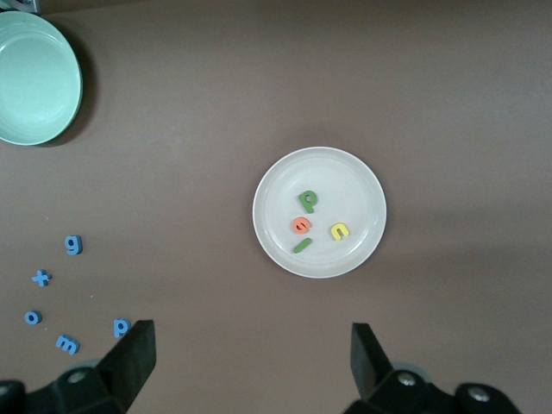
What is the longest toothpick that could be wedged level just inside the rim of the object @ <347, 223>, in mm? 188 millimetres
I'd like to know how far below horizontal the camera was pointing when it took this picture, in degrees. 80 deg
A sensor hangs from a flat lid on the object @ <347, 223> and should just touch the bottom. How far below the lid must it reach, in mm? 19 millimetres
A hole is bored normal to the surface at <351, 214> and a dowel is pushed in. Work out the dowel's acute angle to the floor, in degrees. 88 deg
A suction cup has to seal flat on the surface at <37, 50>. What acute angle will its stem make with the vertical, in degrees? 2 deg
